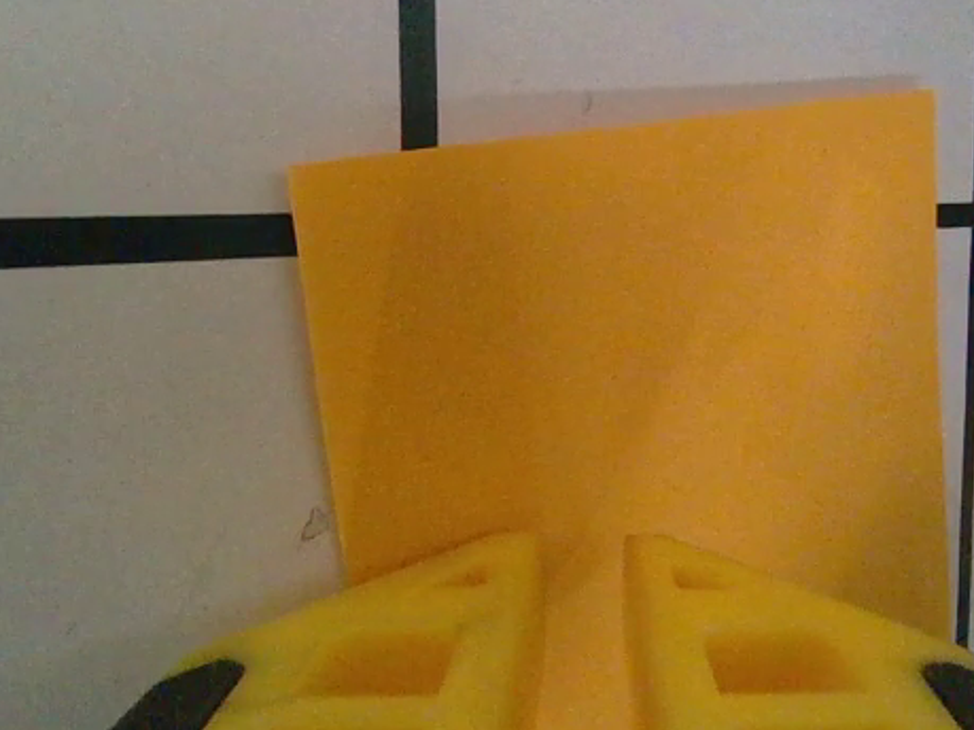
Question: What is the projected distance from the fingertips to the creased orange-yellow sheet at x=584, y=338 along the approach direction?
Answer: about 1.3 cm

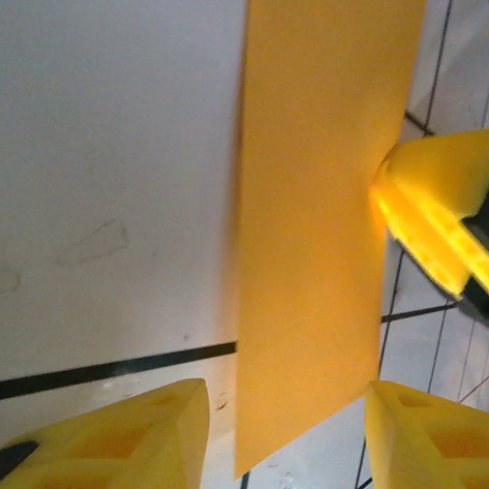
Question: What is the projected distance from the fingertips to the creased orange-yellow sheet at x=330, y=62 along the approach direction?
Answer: about 8.4 cm

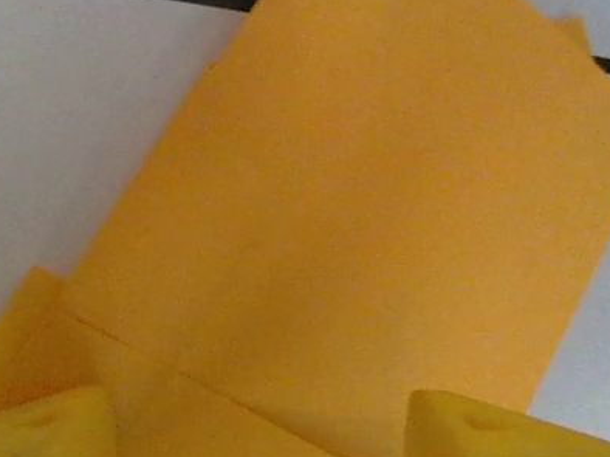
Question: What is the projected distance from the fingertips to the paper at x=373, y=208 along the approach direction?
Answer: about 3.4 cm

